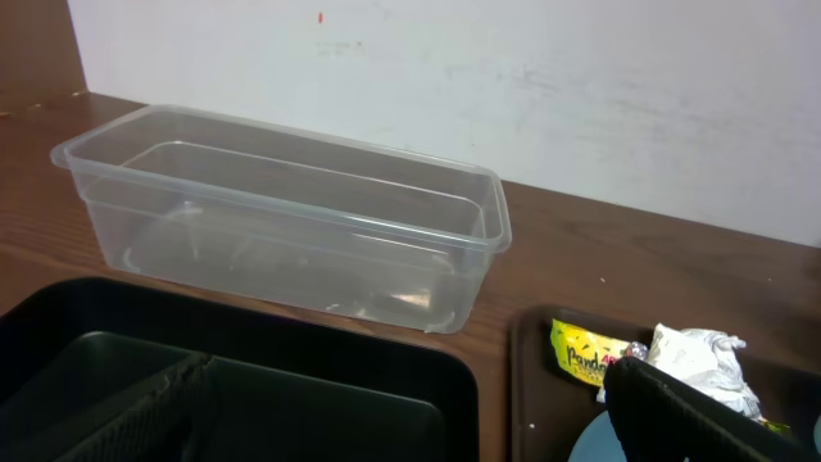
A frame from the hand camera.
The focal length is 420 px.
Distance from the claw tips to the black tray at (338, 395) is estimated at 193 millimetres.
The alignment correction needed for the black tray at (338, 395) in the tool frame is 48 millimetres left and 140 millimetres down.
